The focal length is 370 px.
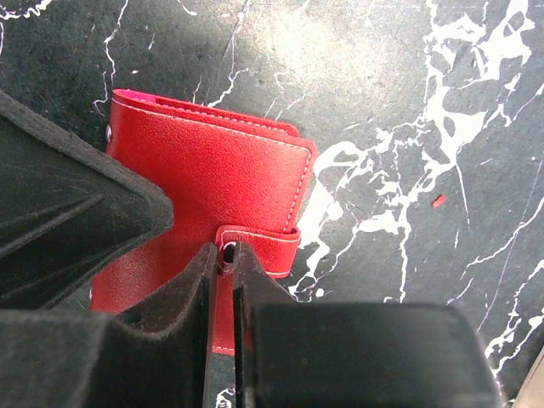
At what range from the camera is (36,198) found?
93 millimetres

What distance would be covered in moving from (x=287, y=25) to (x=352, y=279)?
4.60 inches

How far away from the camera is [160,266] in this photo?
149 mm

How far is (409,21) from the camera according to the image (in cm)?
14.4

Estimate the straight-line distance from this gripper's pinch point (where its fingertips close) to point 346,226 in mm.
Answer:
59

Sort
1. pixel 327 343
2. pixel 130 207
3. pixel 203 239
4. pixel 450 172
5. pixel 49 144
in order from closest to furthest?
pixel 327 343 → pixel 49 144 → pixel 130 207 → pixel 203 239 → pixel 450 172

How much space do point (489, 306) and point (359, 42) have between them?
0.497 feet

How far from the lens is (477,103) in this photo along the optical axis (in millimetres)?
159

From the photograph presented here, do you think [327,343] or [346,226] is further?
[346,226]

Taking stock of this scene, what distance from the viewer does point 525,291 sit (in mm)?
200

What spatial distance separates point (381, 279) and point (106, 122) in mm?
144

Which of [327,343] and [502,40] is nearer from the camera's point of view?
[327,343]

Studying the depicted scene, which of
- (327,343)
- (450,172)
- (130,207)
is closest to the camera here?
(327,343)

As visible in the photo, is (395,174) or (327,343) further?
(395,174)

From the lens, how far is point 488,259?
18.9 centimetres

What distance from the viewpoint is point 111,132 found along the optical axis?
131mm

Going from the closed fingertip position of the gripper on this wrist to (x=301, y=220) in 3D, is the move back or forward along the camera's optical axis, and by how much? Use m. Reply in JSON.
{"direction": "forward", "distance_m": 0.020}

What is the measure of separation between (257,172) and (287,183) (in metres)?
0.012

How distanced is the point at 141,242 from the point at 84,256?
0.021m

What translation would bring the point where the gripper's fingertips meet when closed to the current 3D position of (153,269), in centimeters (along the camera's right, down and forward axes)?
(-3.0, 0.8, 0.1)

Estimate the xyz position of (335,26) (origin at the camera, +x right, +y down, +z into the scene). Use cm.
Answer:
(2.3, -6.7, 14.1)

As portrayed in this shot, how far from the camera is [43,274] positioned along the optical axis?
10.2cm

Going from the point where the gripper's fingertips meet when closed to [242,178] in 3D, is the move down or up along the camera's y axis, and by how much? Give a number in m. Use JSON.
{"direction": "up", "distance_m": 0.029}

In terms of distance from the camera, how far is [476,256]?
187 mm

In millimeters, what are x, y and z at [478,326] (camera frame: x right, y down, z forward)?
(111, 66, 204)

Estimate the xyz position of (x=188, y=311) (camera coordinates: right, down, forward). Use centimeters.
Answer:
(-1.8, 2.2, 7.6)

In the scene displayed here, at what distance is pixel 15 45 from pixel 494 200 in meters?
0.210
